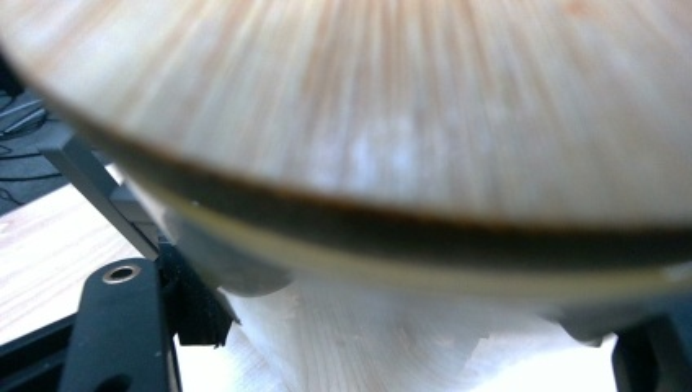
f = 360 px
From the viewpoint of this photo, the point at 0,281 is 32.1 centimeters away.
For the point at 49,165 versus the point at 61,275, closer to the camera is the point at 61,275.
distance from the point at 53,262 to the point at 49,165 is roughly 127.0 centimeters
The estimated depth of the point at 15,267 from the camera is 33.0 centimeters.
The distance from the point at 35,221 to the point at 15,267 is 5.4 centimeters.
